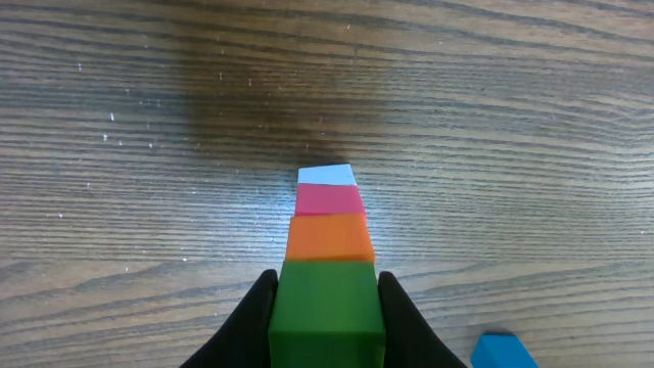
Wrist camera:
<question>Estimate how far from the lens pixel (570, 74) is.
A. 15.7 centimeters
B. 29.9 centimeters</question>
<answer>A</answer>
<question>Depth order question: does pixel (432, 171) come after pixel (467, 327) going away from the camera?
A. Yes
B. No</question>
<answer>B</answer>
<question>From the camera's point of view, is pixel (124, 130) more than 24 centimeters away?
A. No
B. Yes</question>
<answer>A</answer>
